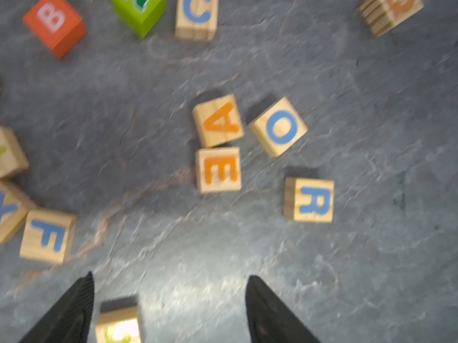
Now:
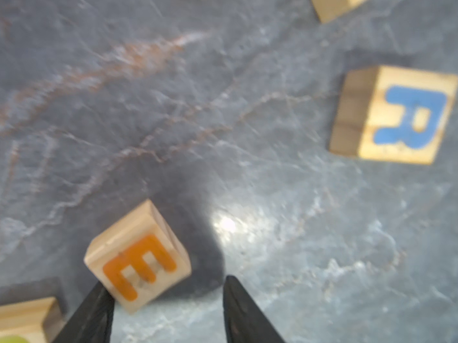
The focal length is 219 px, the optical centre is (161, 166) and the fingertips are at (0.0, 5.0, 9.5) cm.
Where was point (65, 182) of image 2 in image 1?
[148, 236]
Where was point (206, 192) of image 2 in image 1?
[221, 240]
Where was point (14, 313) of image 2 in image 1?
[117, 314]
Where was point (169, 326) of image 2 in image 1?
[204, 328]
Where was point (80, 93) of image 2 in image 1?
[157, 192]
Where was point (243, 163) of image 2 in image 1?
[239, 223]
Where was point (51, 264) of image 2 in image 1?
[136, 284]
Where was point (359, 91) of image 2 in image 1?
[290, 188]
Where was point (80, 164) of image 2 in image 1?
[156, 226]
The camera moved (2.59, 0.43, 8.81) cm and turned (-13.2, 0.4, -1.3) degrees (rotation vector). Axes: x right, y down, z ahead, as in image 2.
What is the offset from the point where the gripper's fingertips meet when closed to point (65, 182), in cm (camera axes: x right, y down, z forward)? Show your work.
Same point in image 1: (148, 236)
Lens distortion: small
With the camera's turn undone = (148, 236) rotated by (13.2, -0.4, 1.3) degrees = (146, 183)
Parallax in x = 146 - 65 = 81 px
Pixels from centre = 146 - 161 = -15 px
Depth = (focal length · move right - pixels from centre · move ahead) / parallax = (219 · 2.59 - (-15) · 8.81) / 81 = (567.21 - (-132.15)) / 81 = 699.36 / 81 = 8.6 cm
Right of the camera = (x - centre x) · depth / focal length = (65 - 161) · 8.6 / 219 = -3.8 cm
Down from the camera = (y - centre y) · depth / focal length = (182 - 166) · 8.6 / 219 = 0.6 cm
From the fingertips = (right, down, depth) - fingertips = (-3.8, 0.6, 8.6) - (0.0, 5.0, 9.5) = (-3.8, -4.4, -0.9) cm
Would the fingertips close on that exact spot? no
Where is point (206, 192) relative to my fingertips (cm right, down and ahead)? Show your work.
Same point in image 1: (221, 240)
Lens distortion: small
With the camera's turn undone = (221, 240) rotated by (13.2, -0.4, 1.3) degrees = (215, 188)
Parallax in x = 215 - 206 = 9 px, too small to triangulate
Depth ≈ 9.2 cm
Right of the camera = (x - centre x) · depth / focal length = (206 - 161) · 9.2 / 219 = 1.9 cm
Down from the camera = (y - centre y) · depth / focal length = (192 - 166) · 9.2 / 219 = 1.1 cm
From the fingertips = (right, down, depth) - fingertips = (1.9, 1.1, 9.2) - (0.0, 5.0, 9.5) = (1.9, -3.9, -0.3) cm
Would the fingertips close on that exact spot? no
